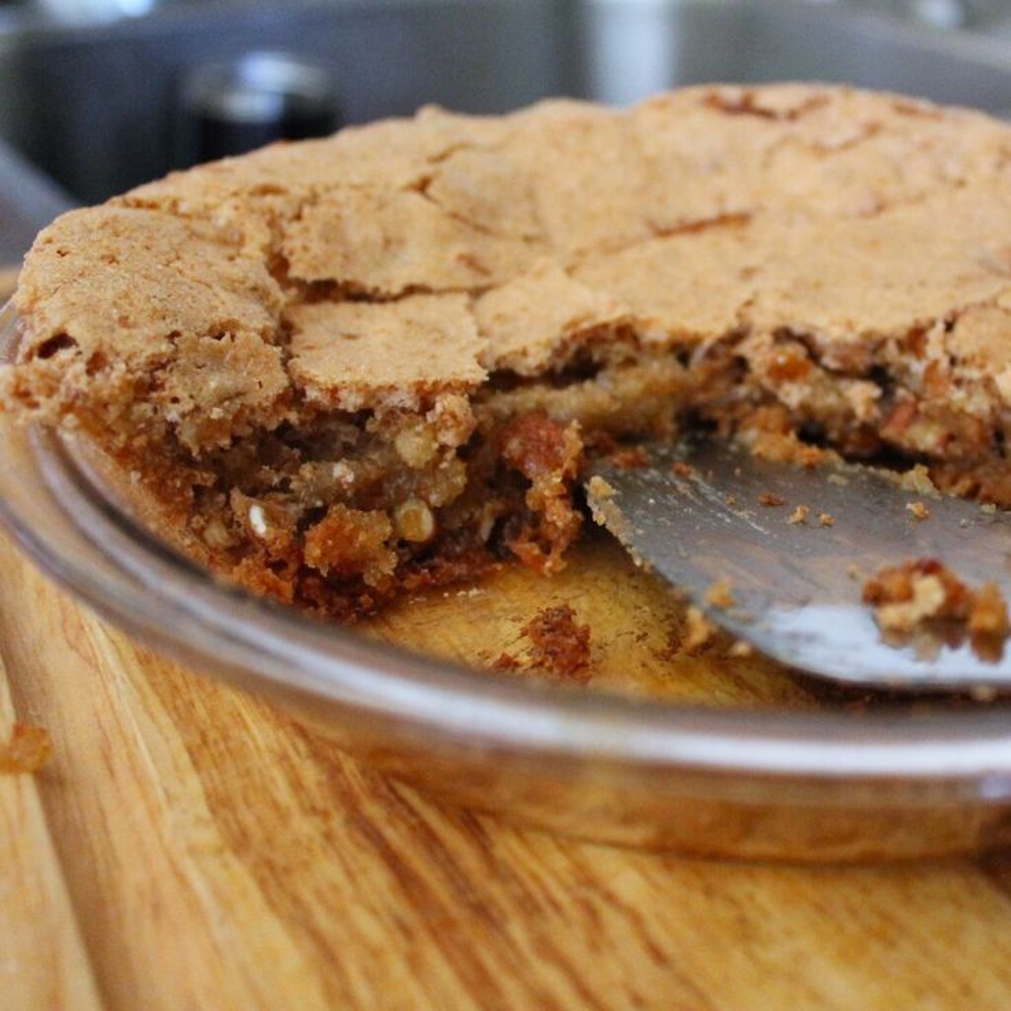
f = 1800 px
pixel (833, 105) or pixel (425, 486) farther away = pixel (833, 105)
further back: pixel (477, 828) or pixel (580, 304) = pixel (580, 304)
the crumb at (558, 642) → pixel (580, 304) length = 7.1 centimetres
the crumb at (558, 642) camera depth = 31.4 centimetres
pixel (477, 828) to pixel (833, 105) dist = 20.9 centimetres
